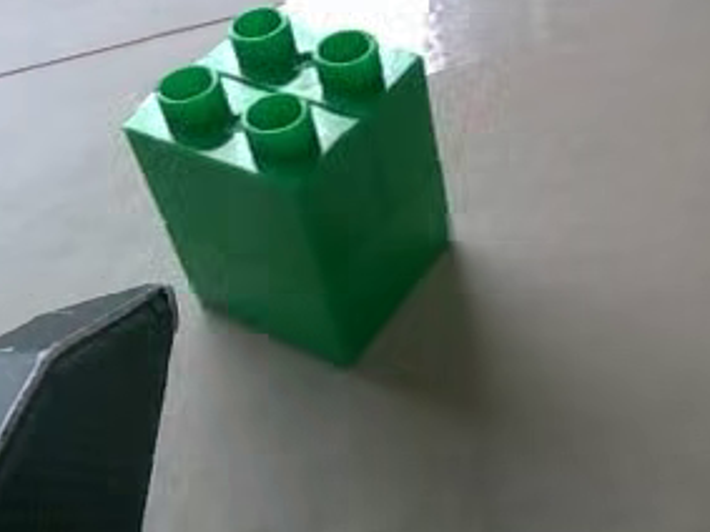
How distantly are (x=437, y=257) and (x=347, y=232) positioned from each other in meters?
0.031

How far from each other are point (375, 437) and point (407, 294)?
0.031 m

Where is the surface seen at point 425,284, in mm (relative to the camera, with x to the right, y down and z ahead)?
(13, 3, 177)

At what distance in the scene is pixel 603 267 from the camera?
17.0 cm

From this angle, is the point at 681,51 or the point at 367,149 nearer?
the point at 367,149

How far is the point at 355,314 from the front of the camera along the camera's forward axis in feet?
0.533

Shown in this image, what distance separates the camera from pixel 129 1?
0.913 ft

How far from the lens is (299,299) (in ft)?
0.528

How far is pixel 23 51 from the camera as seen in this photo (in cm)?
26.8

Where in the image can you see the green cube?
(292, 179)

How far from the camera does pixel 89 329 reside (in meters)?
0.083

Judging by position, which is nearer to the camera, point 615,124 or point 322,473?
point 322,473

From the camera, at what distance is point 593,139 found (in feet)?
0.642

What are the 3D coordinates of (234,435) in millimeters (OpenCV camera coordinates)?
(-19, 27, 160)

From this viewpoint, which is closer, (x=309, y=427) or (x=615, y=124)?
(x=309, y=427)

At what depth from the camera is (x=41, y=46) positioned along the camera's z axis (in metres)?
0.269

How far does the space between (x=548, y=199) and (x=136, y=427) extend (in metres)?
0.113
